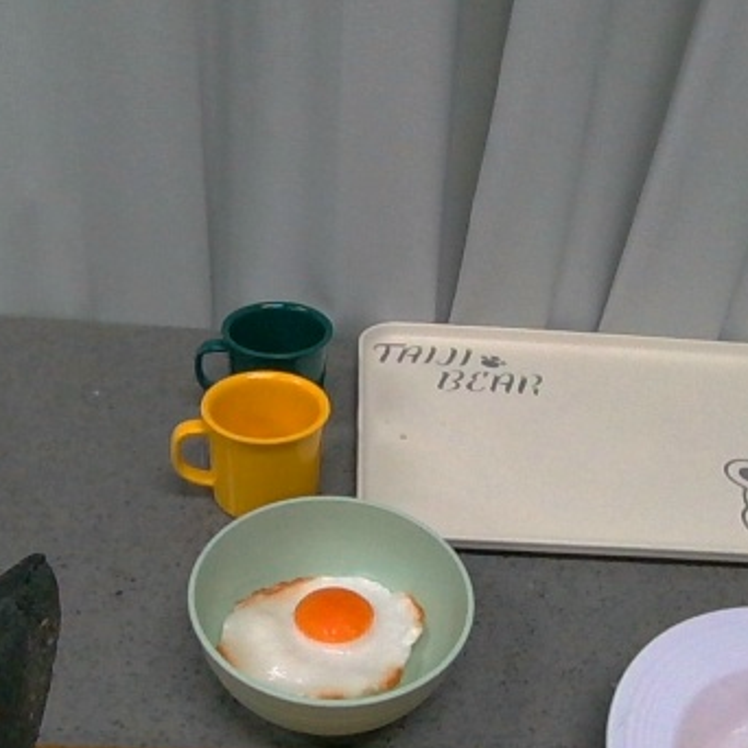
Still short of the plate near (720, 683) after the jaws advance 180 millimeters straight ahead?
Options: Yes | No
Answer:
Yes
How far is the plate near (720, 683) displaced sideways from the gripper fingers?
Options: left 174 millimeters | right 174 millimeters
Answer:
right 174 millimeters
